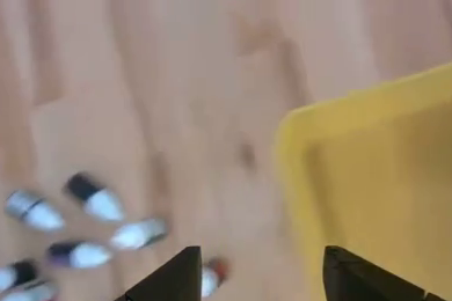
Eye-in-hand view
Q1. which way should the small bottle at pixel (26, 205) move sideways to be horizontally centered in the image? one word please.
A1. right

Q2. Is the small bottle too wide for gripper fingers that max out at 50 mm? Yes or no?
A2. No.

